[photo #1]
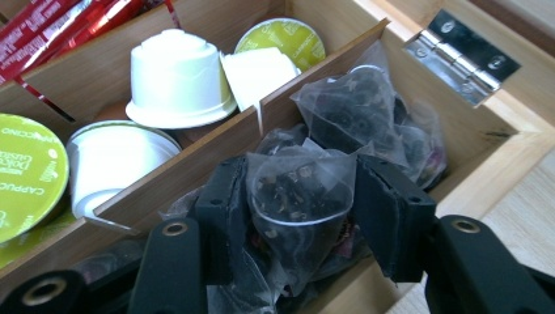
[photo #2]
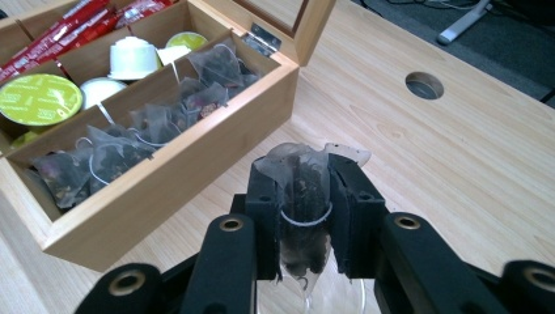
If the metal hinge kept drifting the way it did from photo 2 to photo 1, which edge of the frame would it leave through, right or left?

Right.

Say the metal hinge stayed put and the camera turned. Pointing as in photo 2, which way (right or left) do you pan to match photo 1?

Left.

